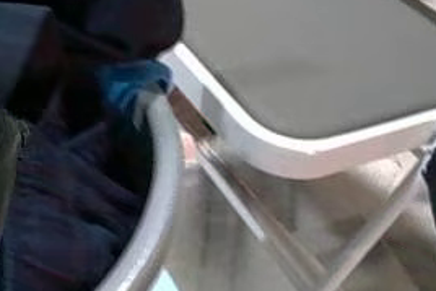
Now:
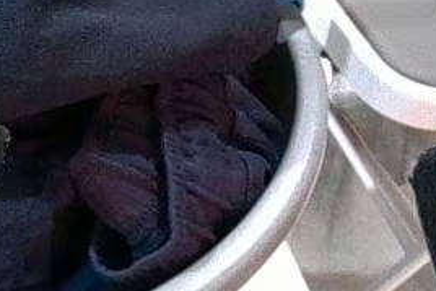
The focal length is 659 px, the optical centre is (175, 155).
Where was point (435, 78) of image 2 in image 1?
[304, 130]
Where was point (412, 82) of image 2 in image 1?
[283, 135]
